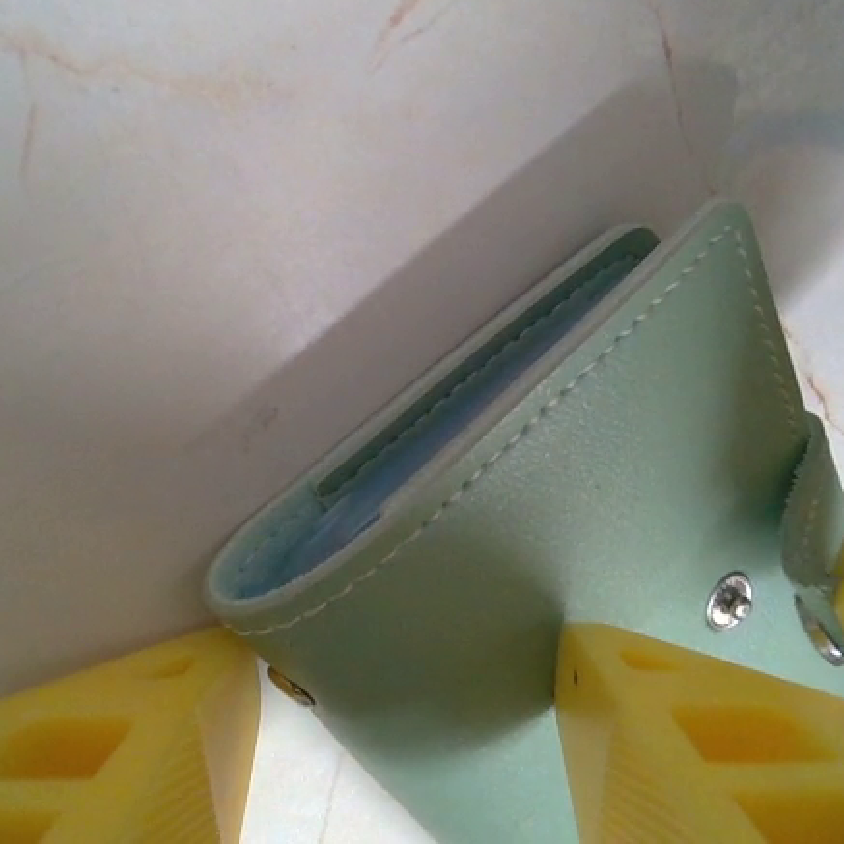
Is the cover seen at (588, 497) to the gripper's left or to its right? right
